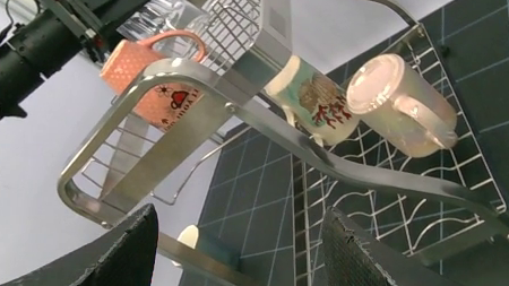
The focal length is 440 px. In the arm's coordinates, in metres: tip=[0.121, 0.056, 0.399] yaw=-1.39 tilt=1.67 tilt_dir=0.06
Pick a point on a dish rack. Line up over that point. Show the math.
Dish rack: at (442, 184)
Going straight down, the gripper lands: below the picture
Error right in the picture ≈ -0.007 m
Error up in the picture ≈ 0.172 m
Picture right, in the arm's axes = (cos(yaw), sin(yaw)) = (cos(-1.39), sin(-1.39)) = (0.180, -0.984)
Picture up, in the arm's axes = (-sin(yaw), cos(yaw)) = (0.984, 0.180)
Move = error right × picture right + error up × picture up = -0.007 × (0.180, -0.984) + 0.172 × (0.984, 0.180) = (0.168, 0.038) m
New position = tip + move = (0.121, 0.056) + (0.168, 0.038) = (0.289, 0.094) m
Distance to move = √(0.168² + 0.038²) = 0.172 m
Lined up already (within 0.02 m)? 0.172 ≥ 0.02, so no
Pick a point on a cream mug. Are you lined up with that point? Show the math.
Cream mug: at (389, 96)
Going straight down, the gripper lands: below the picture
Error right in the picture ≈ -0.019 m
Error up in the picture ≈ 0.323 m
Picture right, in the arm's axes = (cos(yaw), sin(yaw)) = (cos(-1.39), sin(-1.39)) = (0.180, -0.984)
Picture up, in the arm's axes = (-sin(yaw), cos(yaw)) = (0.984, 0.180)
Move = error right × picture right + error up × picture up = -0.019 × (0.180, -0.984) + 0.323 × (0.984, 0.180) = (0.314, 0.077) m
New position = tip + move = (0.121, 0.056) + (0.314, 0.077) = (0.435, 0.133) m
Distance to move = √(0.314² + 0.077²) = 0.323 m
Lined up (within 0.02 m)? 0.323 ≥ 0.02, so no
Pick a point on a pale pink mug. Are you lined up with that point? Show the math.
Pale pink mug: at (166, 102)
Going straight down, the gripper lands: below the picture
Error right in the picture ≈ -0.140 m
Error up in the picture ≈ 0.250 m
Picture right, in the arm's axes = (cos(yaw), sin(yaw)) = (cos(-1.39), sin(-1.39)) = (0.180, -0.984)
Picture up, in the arm's axes = (-sin(yaw), cos(yaw)) = (0.984, 0.180)
Move = error right × picture right + error up × picture up = -0.140 × (0.180, -0.984) + 0.250 × (0.984, 0.180) = (0.221, 0.183) m
New position = tip + move = (0.121, 0.056) + (0.221, 0.183) = (0.342, 0.239) m
Distance to move = √(0.221² + 0.183²) = 0.287 m
Lined up (within 0.02 m)? 0.287 ≥ 0.02, so no
